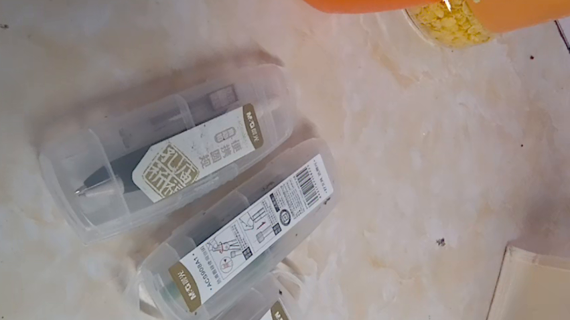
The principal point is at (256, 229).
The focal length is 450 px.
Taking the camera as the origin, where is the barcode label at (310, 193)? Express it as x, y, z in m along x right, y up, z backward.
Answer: [0.026, 0.013, -0.257]
